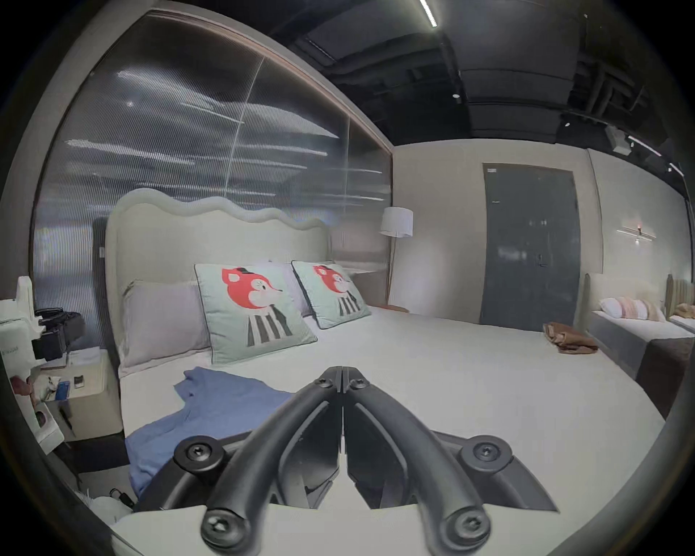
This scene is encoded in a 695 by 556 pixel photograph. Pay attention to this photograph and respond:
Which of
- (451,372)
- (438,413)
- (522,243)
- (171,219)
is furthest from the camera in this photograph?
(522,243)

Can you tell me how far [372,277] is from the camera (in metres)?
2.590

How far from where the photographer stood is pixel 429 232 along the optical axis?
2705 mm

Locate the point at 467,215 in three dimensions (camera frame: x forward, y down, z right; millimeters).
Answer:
(2397, -858, 1621)

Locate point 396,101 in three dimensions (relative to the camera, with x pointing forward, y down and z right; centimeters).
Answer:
(267.8, -311.9, 85.8)

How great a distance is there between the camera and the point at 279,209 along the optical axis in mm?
1324

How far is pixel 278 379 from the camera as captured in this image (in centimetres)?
51.7

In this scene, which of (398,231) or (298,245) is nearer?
(298,245)

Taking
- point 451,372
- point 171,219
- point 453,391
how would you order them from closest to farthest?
1. point 453,391
2. point 451,372
3. point 171,219

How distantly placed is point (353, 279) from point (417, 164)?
6.835 ft

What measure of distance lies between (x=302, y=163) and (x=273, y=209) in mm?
547

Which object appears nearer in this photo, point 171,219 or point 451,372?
point 451,372

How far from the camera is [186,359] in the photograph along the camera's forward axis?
0.511m

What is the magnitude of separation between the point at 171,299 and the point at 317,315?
665 mm

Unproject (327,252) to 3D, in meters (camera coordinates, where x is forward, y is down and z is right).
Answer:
(1.702, -0.225, -0.170)

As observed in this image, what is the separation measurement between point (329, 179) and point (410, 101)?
2653 mm

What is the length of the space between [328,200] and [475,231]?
1.959 m

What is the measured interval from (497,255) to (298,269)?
249.9 cm

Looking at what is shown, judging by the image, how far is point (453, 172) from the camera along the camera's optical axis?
2438 mm

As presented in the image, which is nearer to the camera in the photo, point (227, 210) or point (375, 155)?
point (227, 210)

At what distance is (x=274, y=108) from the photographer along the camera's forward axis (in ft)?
3.746

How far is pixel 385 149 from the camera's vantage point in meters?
2.776

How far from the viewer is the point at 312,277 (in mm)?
1091
